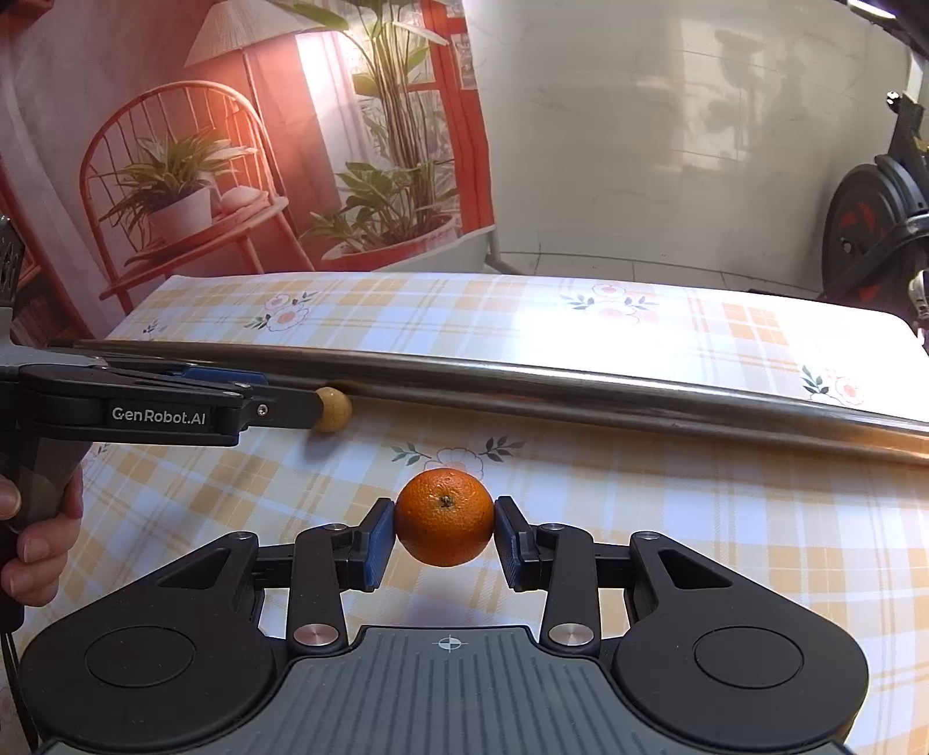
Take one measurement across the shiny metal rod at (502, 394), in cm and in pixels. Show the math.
Actual span ≈ 2.6 cm
Endpoints: (500, 412), (506, 363)
Span in pixels = √((506 - 500)² + (412 - 363)²) = 49 px
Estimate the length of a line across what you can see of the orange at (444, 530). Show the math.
Actual span ≈ 3.2 cm
Endpoints: (444, 468), (444, 566)
Span in pixels = 566 - 468 = 98 px
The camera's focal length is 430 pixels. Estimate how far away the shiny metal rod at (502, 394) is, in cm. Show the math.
Depth = focal length · actual span / span in pixels = 430 · 2.6 / 49 = 22.8 cm
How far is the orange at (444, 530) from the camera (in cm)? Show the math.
Depth = focal length · actual span / span in pixels = 430 · 3.2 / 98 = 14.0 cm
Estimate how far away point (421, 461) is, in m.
0.227
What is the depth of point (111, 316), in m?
0.722
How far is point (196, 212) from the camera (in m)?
0.705
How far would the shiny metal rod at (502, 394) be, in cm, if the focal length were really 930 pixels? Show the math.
Depth = focal length · actual span / span in pixels = 930 · 2.6 / 49 = 49.3 cm
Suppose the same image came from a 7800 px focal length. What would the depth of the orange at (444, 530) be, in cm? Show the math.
Depth = focal length · actual span / span in pixels = 7800 · 3.2 / 98 = 254.7 cm
